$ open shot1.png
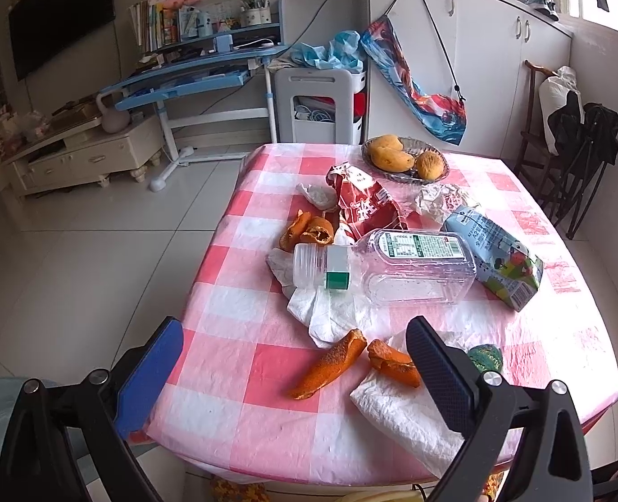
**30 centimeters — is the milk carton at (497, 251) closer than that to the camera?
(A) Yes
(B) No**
(A)

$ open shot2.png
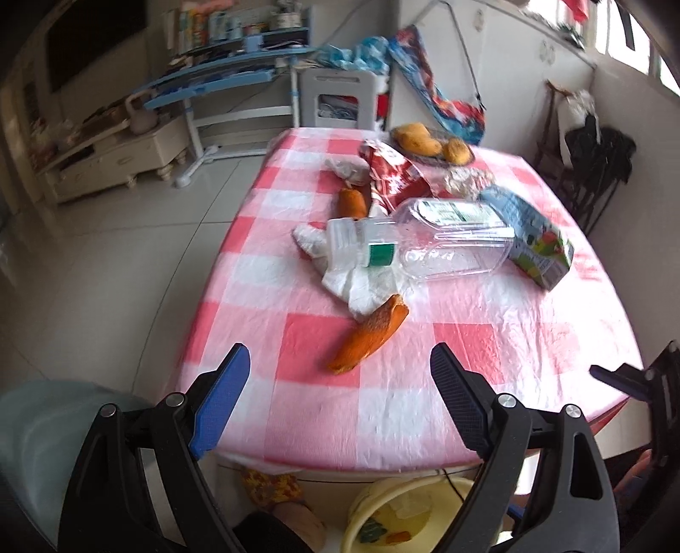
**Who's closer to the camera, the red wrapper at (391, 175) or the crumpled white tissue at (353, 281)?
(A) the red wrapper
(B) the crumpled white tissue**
(B)

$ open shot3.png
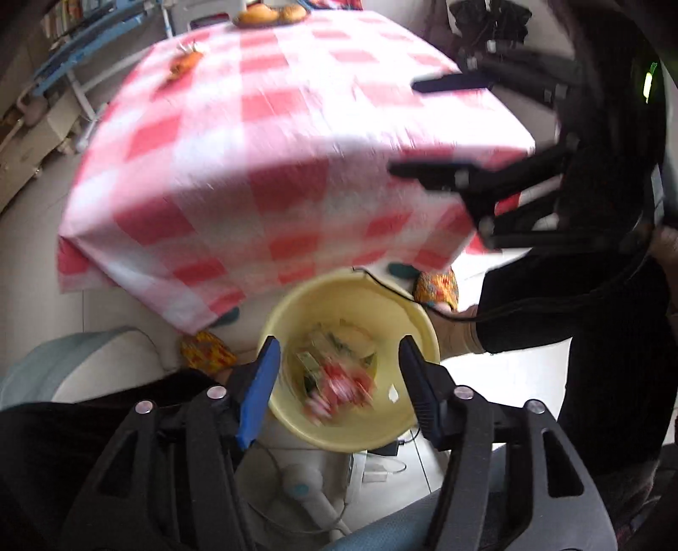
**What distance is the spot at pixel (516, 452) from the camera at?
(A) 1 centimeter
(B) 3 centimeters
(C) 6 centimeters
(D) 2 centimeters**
(C)

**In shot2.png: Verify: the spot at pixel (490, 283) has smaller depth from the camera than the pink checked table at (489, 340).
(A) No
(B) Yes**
(A)

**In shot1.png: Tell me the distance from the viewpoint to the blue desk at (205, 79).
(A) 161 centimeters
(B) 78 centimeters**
(B)

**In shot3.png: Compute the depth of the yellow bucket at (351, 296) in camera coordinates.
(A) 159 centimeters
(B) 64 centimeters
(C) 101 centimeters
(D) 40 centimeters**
(D)

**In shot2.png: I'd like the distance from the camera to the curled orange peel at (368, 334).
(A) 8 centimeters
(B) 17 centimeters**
(B)

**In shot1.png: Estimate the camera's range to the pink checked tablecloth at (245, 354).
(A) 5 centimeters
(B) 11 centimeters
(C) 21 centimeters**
(C)

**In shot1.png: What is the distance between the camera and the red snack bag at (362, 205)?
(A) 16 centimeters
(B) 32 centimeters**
(B)

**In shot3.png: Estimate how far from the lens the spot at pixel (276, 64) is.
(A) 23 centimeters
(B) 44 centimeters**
(A)

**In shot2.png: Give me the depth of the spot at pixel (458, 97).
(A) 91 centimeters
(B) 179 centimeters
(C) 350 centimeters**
(A)

